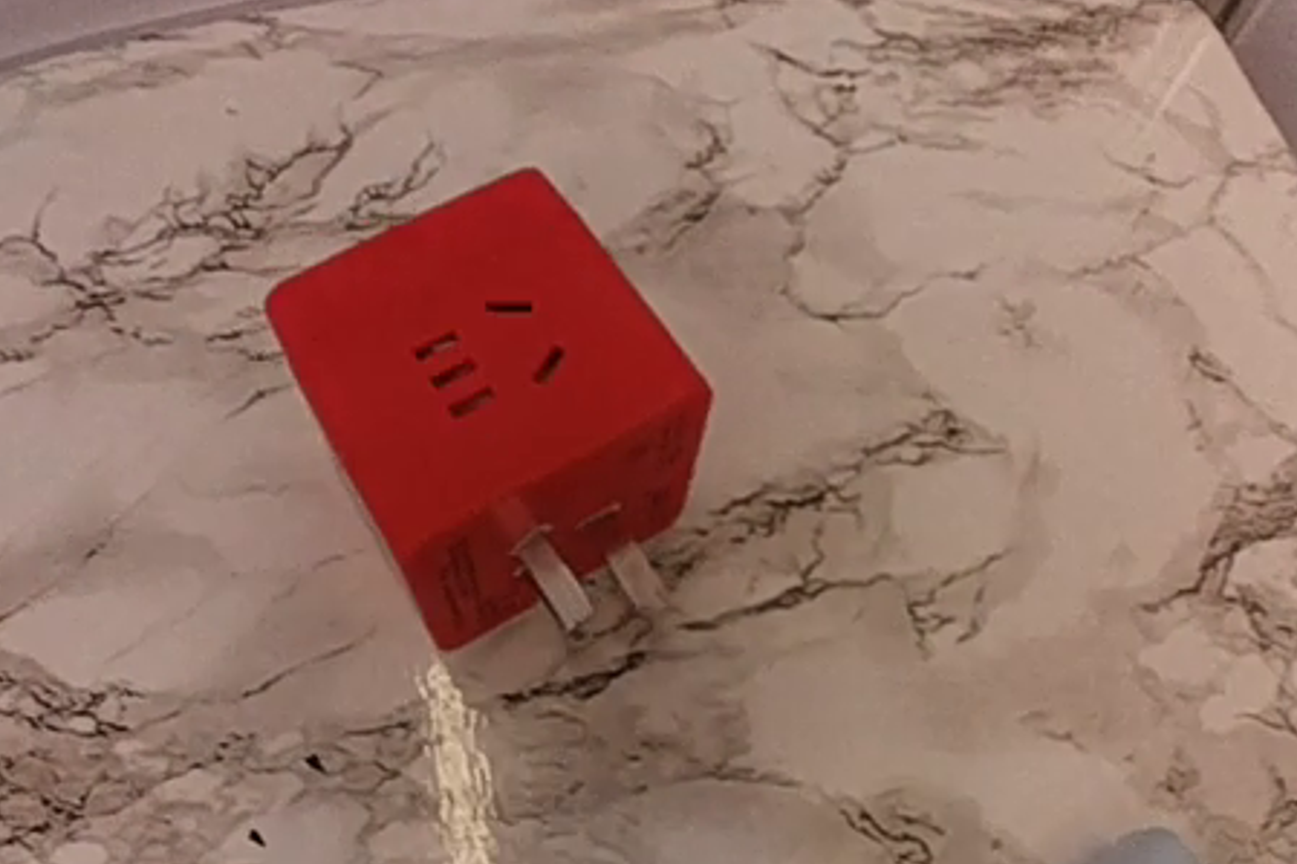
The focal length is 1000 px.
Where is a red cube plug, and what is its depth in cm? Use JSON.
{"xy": [506, 403], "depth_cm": 15.9}
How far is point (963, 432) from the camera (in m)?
0.233
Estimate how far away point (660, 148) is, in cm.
26.0
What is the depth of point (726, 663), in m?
0.206
